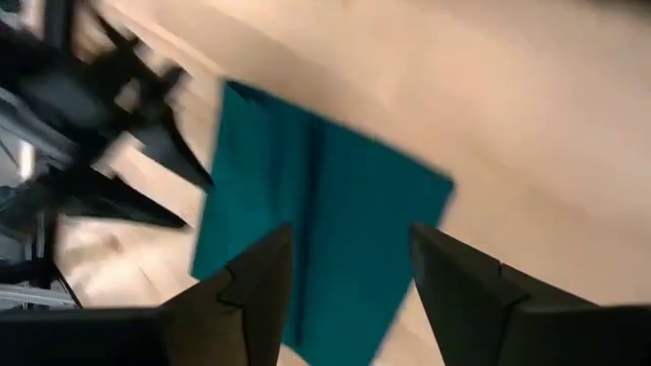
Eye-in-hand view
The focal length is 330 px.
By how much, and which way, is the towel located at 316,224 off to the side of the gripper? No need to be exact.
Answer: left by 18mm
How much more must the gripper move forward for its fingers to be level with the towel located at 316,224?
a) 168mm
b) 77mm
Answer: a
